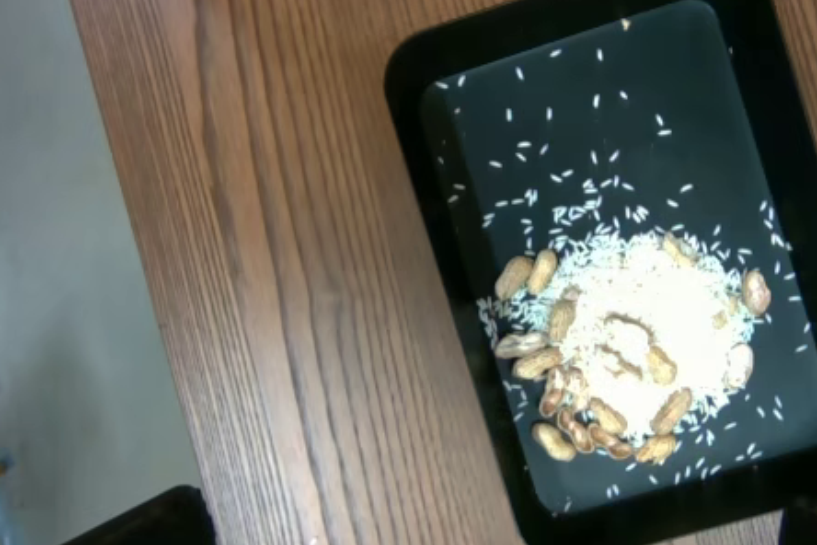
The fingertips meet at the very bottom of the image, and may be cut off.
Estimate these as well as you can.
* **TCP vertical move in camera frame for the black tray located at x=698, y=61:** Up.
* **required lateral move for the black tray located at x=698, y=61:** Right.
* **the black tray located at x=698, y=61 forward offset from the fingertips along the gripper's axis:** 27 cm.
